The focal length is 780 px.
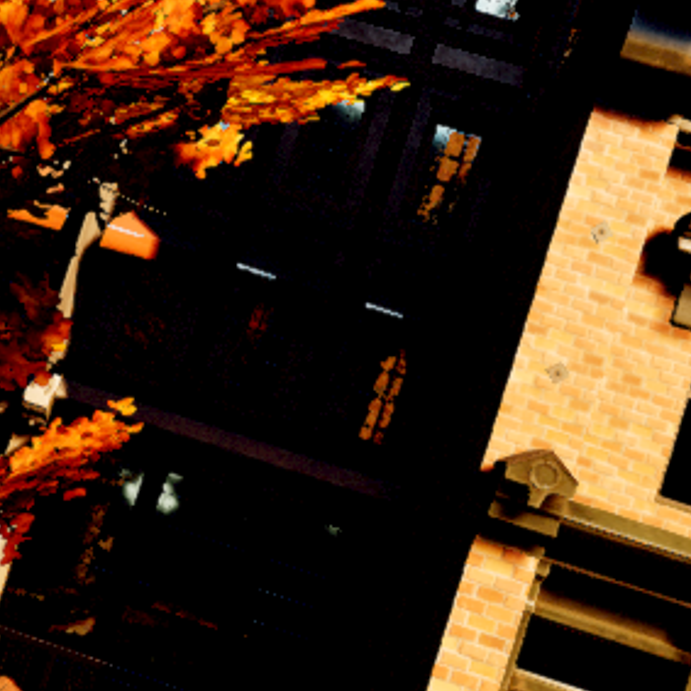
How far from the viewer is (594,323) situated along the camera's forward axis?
6454 millimetres

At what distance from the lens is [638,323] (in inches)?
266

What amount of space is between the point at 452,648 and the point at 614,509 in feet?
5.64

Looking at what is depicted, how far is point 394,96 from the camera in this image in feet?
36.5

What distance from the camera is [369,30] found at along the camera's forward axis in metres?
11.1

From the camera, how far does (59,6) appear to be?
11.8 feet

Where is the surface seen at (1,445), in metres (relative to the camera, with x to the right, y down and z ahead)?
(-4.65, 1.35, 9.81)

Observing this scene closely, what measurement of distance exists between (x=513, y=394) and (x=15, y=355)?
3830mm

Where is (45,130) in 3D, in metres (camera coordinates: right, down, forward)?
(-1.56, -1.10, 3.92)

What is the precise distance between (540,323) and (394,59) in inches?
232

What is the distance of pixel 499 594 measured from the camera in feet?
19.7

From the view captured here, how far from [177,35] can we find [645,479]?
15.9 ft

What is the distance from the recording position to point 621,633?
6296mm

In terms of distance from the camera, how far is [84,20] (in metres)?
2.95

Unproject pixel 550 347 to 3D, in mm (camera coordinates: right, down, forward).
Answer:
(1503, 51, 6387)

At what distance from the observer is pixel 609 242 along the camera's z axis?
21.5ft
